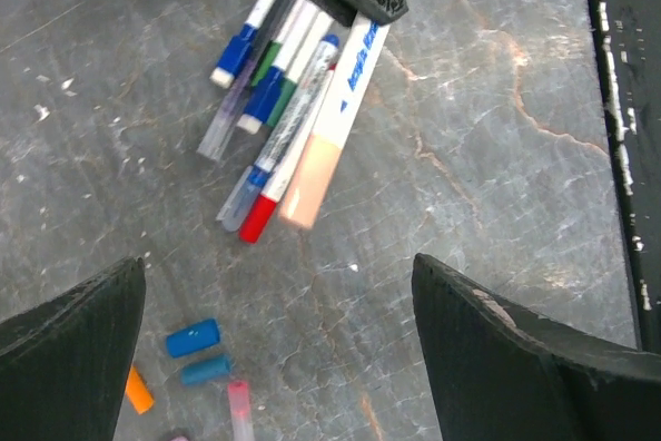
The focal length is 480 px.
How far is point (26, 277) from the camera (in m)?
0.318
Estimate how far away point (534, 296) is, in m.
0.289
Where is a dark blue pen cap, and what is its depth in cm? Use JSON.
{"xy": [198, 336], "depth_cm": 29.5}
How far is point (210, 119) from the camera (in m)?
0.308
